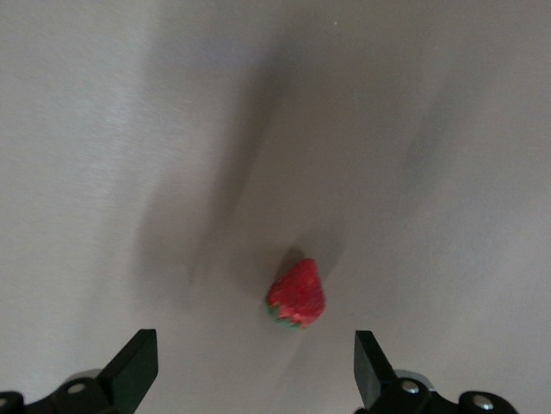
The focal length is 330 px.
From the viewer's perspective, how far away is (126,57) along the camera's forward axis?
5.48 inches

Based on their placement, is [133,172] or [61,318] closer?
[133,172]

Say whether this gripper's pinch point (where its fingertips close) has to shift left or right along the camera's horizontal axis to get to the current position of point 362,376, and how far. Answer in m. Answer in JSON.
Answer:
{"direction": "right", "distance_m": 0.045}

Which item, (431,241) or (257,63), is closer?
(257,63)

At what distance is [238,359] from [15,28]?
0.20m

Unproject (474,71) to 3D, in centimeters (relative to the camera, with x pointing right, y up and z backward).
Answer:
(9.7, 6.9, -16.4)

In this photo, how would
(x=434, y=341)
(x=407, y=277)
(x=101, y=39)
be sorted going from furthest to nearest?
(x=434, y=341)
(x=407, y=277)
(x=101, y=39)

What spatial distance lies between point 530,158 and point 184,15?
0.19 m

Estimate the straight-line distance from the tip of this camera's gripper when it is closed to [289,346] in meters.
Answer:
0.05

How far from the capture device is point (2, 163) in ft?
0.48

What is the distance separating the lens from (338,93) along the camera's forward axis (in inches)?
6.21

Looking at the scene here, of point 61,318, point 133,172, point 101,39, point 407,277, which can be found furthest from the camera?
point 407,277

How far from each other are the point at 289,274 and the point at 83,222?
0.11 m

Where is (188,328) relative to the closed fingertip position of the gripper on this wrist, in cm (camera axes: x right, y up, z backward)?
(-4.1, -0.5, -2.7)

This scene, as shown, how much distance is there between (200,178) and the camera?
0.16 metres

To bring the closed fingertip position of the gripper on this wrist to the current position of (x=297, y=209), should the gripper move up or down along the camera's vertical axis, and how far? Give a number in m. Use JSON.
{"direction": "up", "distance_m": 0.063}

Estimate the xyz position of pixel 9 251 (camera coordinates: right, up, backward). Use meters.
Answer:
(-0.130, -0.020, -0.160)

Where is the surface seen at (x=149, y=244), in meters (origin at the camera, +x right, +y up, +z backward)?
(-0.066, -0.017, -0.170)

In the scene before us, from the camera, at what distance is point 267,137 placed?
0.525ft

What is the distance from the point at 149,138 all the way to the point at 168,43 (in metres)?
0.04

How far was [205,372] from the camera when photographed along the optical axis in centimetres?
20.4

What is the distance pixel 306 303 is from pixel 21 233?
14.5cm

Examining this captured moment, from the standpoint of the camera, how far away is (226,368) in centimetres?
20.6

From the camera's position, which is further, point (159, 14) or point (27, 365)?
point (27, 365)

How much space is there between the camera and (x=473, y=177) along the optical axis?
7.28 inches

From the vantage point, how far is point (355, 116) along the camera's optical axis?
163mm

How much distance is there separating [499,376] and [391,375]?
195 millimetres
